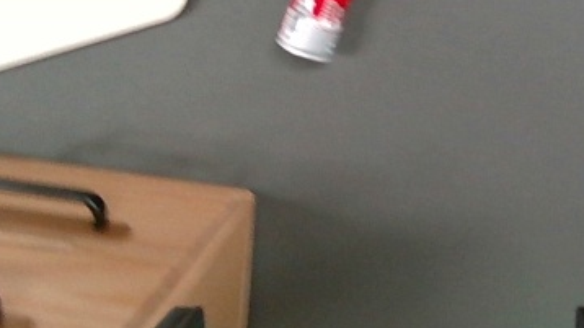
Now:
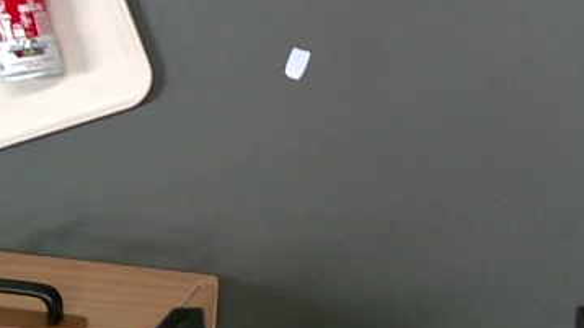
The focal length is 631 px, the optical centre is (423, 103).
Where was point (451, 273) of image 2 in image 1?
[484, 194]
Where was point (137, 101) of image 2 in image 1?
[174, 14]
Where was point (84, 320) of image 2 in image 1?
[127, 228]
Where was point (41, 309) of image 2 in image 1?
[86, 217]
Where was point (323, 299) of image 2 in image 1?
[358, 215]
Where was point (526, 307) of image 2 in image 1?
[557, 229]
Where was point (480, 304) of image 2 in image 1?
[512, 225]
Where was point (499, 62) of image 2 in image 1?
out of view
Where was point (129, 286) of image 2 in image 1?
[169, 197]
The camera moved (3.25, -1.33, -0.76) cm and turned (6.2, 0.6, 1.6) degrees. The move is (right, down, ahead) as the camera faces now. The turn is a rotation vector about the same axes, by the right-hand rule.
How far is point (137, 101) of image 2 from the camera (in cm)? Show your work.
In image 1: (174, 14)
Lens distortion: small
Corrected for the turn = (174, 14) rotated by (-6.2, -0.6, -1.6) degrees = (167, 90)
Parallax in x = 167 - 137 = 30 px
Pixels from centre = 167 - 423 = -256 px
Depth = (focal length * move right - pixels from centre * move ahead) / parallax = (631 * 3.25 - (-256) * (-0.76)) / 30 = (2050.75 - 194.56) / 30 = 1856.19 / 30 = 61.9 cm
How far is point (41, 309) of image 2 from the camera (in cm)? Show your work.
In image 1: (86, 217)
Lens distortion: small
Corrected for the turn = (86, 217) rotated by (-6.2, -0.6, -1.6) degrees = (73, 300)
Parallax in x = 73 - 41 = 32 px
Pixels from centre = 73 - 423 = -350 px
Depth = (focal length * move right - pixels from centre * move ahead) / parallax = (631 * 3.25 - (-350) * (-0.76)) / 32 = (2050.75 - 266) / 32 = 1784.75 / 32 = 55.8 cm
